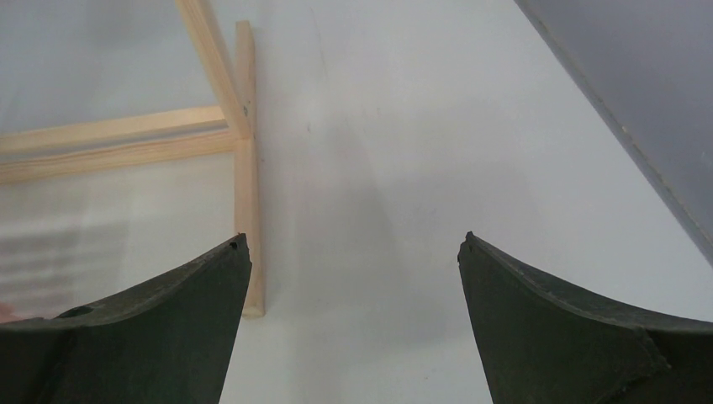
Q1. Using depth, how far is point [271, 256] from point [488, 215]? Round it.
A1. approximately 0.15 metres

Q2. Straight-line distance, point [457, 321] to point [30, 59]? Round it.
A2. approximately 0.45 metres

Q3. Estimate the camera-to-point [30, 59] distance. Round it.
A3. approximately 0.35 metres

